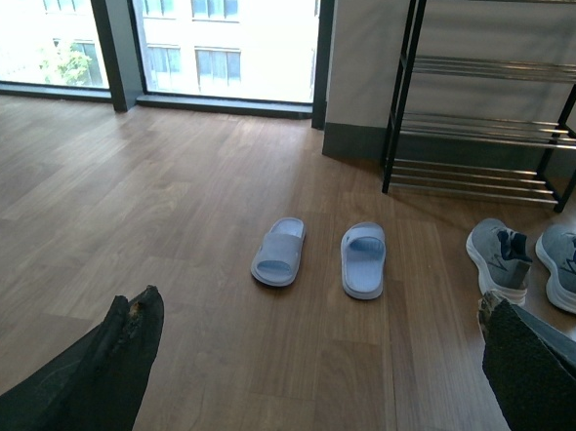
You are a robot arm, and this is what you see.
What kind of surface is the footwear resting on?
It is resting on a brown, wood-look plank floor.
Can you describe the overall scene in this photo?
A room with large windows has some footwear left out, including a pair of pale slides and a pair of grey sneakers. A dark, empty metal rack stands by the wall at the right. Black gripper fingers show at the lower left and right edges.
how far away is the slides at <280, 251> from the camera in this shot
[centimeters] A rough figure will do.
84 centimetres
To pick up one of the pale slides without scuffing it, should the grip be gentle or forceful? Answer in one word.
Gentle
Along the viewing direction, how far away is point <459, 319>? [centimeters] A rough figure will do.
73 centimetres
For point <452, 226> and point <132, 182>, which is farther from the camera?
Point <132, 182>
